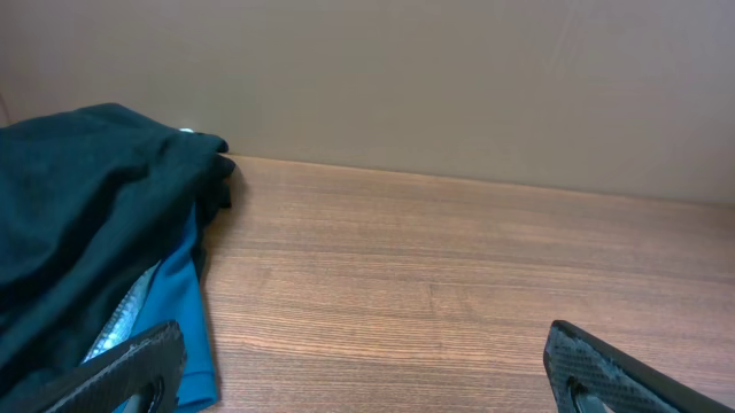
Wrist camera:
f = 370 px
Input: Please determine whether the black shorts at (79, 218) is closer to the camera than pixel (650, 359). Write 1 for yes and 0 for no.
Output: 1
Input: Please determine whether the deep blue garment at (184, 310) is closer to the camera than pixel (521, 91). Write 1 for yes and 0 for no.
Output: 1
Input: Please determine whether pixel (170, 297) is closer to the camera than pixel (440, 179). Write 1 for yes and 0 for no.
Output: 1
